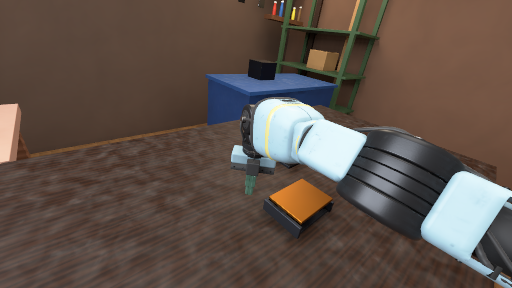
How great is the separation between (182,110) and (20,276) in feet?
8.084

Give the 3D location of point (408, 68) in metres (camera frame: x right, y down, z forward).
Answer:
(1.705, -0.844, 2.348)

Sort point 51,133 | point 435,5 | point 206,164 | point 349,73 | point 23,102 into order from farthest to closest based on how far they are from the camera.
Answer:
point 349,73, point 435,5, point 51,133, point 23,102, point 206,164

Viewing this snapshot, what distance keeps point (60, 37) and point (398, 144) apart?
96.84 inches

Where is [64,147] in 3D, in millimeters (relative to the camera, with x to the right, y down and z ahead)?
(-1858, 34, 2038)

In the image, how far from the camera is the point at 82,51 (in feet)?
6.031

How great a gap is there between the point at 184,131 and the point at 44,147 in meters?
1.862

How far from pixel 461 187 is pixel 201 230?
497mm

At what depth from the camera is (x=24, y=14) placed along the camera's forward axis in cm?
154.6

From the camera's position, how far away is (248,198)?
649mm

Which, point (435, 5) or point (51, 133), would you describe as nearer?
point (51, 133)

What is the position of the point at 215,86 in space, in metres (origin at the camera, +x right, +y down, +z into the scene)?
(-0.356, -0.506, 1.846)

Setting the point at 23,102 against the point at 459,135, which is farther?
the point at 459,135

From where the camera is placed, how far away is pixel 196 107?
2.817 m

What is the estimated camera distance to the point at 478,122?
203.9 cm

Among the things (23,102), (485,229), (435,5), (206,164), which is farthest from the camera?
(435,5)

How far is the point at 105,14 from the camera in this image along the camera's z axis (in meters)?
1.838

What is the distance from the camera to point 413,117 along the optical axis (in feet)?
7.914

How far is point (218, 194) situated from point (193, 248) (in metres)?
0.190

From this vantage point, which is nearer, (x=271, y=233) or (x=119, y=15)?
(x=271, y=233)

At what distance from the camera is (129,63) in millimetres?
2106

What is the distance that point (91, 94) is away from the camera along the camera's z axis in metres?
2.006

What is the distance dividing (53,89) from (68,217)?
195.4 cm
